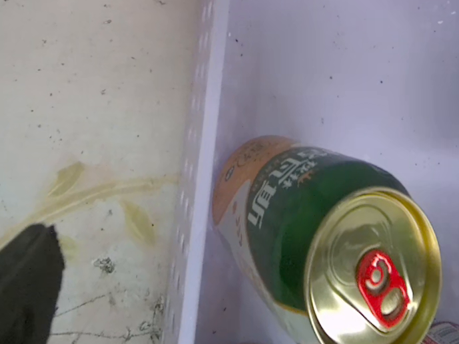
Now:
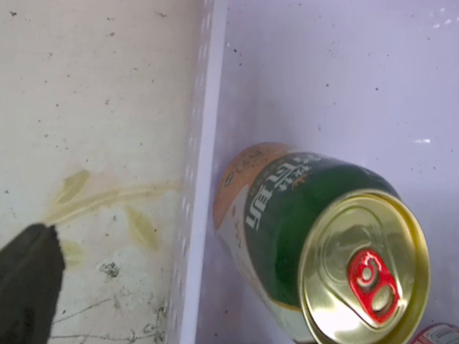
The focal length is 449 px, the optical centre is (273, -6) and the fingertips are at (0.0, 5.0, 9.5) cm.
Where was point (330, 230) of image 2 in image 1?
[339, 229]
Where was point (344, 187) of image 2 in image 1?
[352, 185]
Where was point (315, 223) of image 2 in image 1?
[323, 223]
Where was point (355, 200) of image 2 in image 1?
[364, 198]
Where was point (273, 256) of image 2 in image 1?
[277, 256]
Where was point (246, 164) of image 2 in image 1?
[247, 157]
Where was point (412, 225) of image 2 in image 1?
[423, 225]
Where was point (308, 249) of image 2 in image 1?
[315, 249]
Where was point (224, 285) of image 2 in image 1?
[223, 281]
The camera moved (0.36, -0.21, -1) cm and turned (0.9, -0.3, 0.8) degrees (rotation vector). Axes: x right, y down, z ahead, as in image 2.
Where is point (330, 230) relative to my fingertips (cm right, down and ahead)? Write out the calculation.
In image 1: (339, 229)
Lens distortion: small
With the camera's turn undone = (339, 229) rotated by (-0.9, 0.3, -0.8) degrees = (345, 237)
Parallax in x = 345 − 330 = 15 px
Pixels from centre = 345 − 273 = 72 px
Depth = (focal length × move right − pixels from centre × move ahead) ÷ parallax = (449 × 0.36 − 72 × (-1)) ÷ 15 = (161.64 − (-72)) ÷ 15 = 233.64 ÷ 15 = 15.6 cm
Right of the camera ≈ 2.0 cm
Down from the camera ≈ 7.7 cm
From the fingertips = (right, down, depth) − fingertips = (2.0, 7.7, 15.6) − (0.0, 5.0, 9.5) = (2.0, 2.7, 6.1) cm
Is that point where the fingertips would close? no
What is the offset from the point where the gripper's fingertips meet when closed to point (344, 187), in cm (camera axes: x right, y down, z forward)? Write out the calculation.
In image 1: (352, 185)
Lens distortion: small
With the camera's turn undone = (352, 185) rotated by (-0.9, 0.3, -0.8) degrees = (358, 192)
Parallax in x = 358 − 344 = 14 px
Pixels from centre = 358 − 273 = 85 px
Depth = (focal length × move right − pixels from centre × move ahead) ÷ parallax = (449 × 0.36 − 85 × (-1)) ÷ 14 = (161.64 − (-85)) ÷ 14 = 246.64 ÷ 14 = 17.6 cm
Right of the camera ≈ 2.8 cm
Down from the camera ≈ 7.1 cm
From the fingertips = (right, down, depth) − fingertips = (2.8, 7.1, 17.6) − (0.0, 5.0, 9.5) = (2.8, 2.1, 8.1) cm
Is that point where the fingertips would close? no
